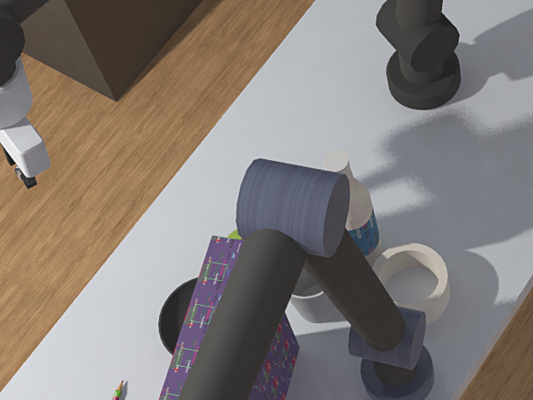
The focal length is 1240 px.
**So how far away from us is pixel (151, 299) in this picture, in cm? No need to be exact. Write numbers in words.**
one hundred sixty-seven centimetres

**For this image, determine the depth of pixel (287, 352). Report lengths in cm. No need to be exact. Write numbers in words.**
one hundred fifty-four centimetres

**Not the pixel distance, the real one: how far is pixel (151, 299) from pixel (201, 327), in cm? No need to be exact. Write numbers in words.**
thirty-seven centimetres

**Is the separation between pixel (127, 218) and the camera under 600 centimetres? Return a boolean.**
true

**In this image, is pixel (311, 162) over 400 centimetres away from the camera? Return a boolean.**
false

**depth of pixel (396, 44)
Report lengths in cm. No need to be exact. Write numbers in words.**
one hundred sixty-five centimetres

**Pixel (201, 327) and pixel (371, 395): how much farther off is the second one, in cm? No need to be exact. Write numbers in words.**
twenty-one centimetres

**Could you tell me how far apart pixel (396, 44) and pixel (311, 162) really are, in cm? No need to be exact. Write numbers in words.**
twenty-one centimetres

